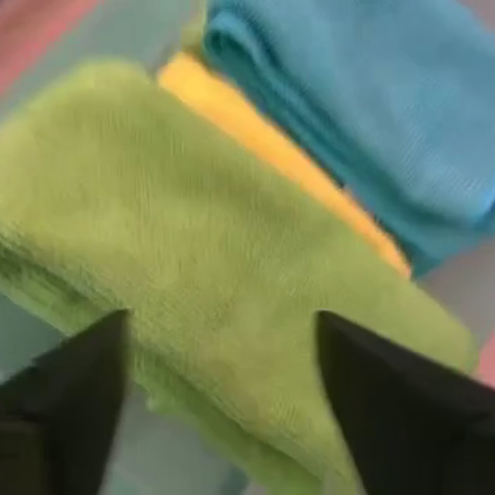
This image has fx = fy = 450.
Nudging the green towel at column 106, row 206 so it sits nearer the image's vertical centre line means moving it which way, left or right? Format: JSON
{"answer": "right"}
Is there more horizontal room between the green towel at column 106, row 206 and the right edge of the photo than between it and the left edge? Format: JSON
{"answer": "yes"}
